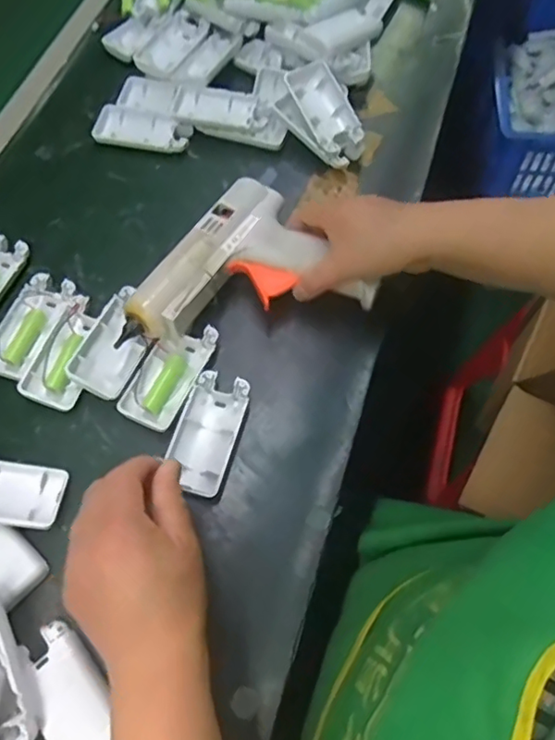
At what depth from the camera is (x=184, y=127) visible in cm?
58.4

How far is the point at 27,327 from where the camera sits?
18.97 inches

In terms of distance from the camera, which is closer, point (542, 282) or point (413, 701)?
point (413, 701)

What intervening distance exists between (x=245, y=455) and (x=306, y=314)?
133mm

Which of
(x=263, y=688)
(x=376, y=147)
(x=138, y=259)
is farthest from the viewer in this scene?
(x=376, y=147)

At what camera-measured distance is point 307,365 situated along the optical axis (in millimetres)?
475

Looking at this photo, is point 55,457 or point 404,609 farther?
point 55,457

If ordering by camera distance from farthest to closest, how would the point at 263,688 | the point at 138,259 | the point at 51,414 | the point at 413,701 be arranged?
the point at 138,259, the point at 51,414, the point at 263,688, the point at 413,701

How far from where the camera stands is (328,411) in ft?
1.49

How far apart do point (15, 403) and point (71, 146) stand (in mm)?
285

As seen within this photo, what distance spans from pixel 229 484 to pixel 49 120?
43.6cm

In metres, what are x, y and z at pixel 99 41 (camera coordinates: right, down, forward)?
(-0.203, -0.375, 0.658)

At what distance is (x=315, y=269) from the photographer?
460mm

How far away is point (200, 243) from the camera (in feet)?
1.57

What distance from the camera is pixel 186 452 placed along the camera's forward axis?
43.8cm

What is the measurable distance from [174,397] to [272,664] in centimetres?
20.4

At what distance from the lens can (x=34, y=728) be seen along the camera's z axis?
34.9cm

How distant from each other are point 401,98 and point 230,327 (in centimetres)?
33.2

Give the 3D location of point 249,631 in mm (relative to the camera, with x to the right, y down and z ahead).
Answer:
(-19, 178, 392)

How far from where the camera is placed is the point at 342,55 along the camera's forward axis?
60.0cm

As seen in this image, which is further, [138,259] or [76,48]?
[76,48]

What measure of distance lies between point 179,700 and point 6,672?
125mm

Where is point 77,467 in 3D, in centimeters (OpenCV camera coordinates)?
(-15.2, 7.4, 43.6)
